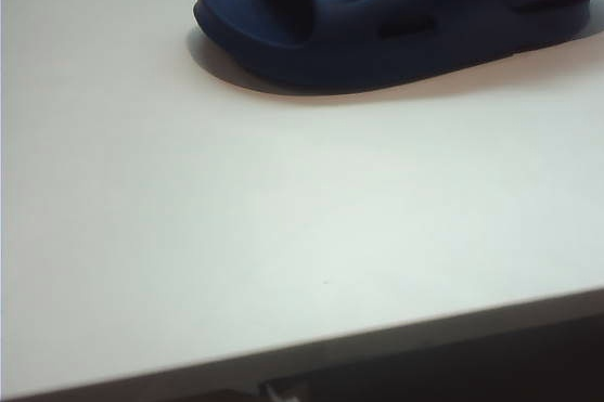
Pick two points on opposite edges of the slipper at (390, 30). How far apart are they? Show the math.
Real span ≈ 25.5 cm
Edge pixels: (203, 30), (579, 30)
Apparent span = 579 − 203 = 376 px
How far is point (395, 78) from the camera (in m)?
0.298
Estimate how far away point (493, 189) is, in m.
0.244
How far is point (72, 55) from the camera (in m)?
0.292
